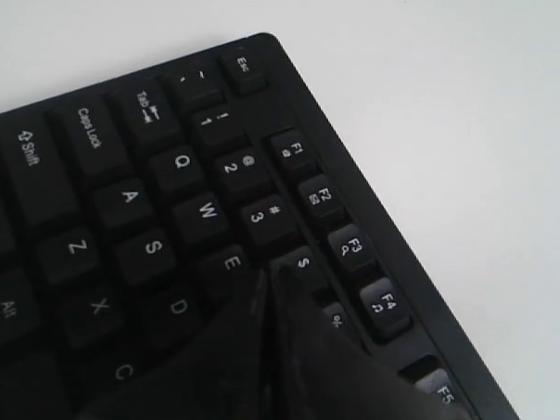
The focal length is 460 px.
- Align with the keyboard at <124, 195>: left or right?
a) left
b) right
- a
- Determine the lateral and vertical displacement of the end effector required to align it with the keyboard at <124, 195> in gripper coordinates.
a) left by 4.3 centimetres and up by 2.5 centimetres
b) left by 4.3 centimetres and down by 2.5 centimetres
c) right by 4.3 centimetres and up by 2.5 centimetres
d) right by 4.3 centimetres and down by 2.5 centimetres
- a
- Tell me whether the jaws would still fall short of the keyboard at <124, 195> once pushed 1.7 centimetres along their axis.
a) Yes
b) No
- a
